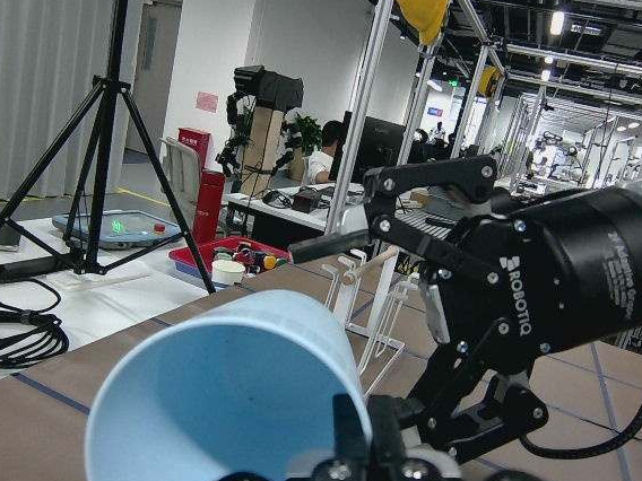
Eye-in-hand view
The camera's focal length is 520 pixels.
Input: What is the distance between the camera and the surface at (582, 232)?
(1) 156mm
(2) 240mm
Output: (2)
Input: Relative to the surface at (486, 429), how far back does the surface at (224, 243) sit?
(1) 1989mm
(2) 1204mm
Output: (2)
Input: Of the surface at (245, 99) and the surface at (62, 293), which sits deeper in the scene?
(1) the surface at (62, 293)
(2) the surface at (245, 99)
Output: (2)
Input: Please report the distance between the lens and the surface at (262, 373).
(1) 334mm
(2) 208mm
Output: (2)
